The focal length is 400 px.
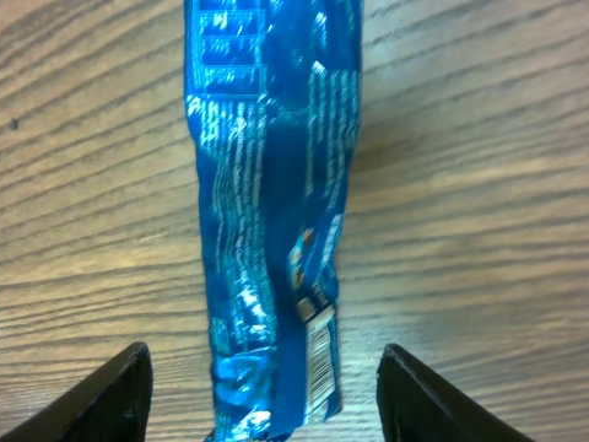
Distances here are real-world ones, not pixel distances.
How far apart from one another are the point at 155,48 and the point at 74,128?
1.87 inches

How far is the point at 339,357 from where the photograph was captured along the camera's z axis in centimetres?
17.2

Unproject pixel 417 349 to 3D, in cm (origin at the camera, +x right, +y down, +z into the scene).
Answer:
(5.0, 5.3, 16.8)

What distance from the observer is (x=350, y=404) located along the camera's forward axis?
0.582 ft

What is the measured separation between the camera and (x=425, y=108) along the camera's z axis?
0.145m

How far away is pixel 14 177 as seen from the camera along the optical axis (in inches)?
6.40

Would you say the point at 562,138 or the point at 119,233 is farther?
the point at 119,233

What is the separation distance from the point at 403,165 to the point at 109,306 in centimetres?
13.9

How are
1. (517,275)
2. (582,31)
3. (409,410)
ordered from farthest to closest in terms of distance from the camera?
1. (517,275)
2. (582,31)
3. (409,410)

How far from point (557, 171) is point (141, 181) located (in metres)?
0.156

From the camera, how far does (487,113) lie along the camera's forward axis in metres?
0.144

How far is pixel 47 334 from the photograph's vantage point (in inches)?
7.12

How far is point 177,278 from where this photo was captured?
16.8 cm

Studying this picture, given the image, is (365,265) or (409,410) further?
(365,265)

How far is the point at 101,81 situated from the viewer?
0.150 meters

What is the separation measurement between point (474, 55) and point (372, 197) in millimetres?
59

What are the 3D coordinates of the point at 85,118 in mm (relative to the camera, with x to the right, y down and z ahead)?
(-85, -42, 154)

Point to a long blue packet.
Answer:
(266, 184)
